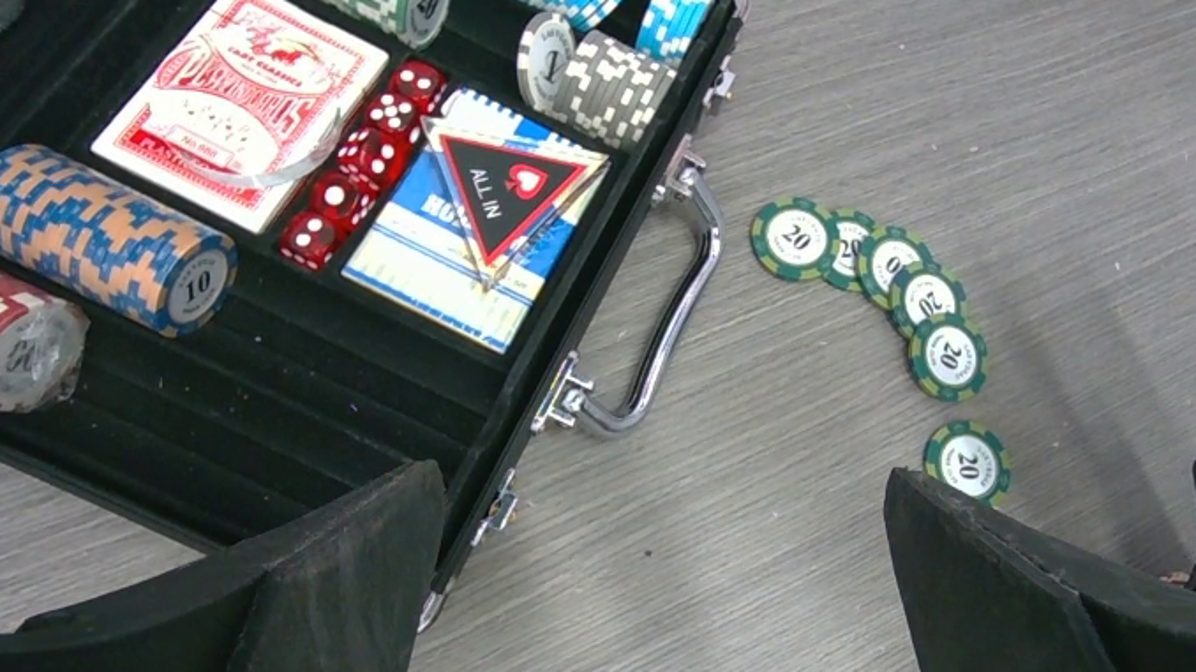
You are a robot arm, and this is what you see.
### In the real world, how wide is the dice at (371, 154)?
25 mm or so.

### Along the viewing direction, how far away is the dice at (371, 154)?
The dice at (371, 154) sits about 286 mm away.

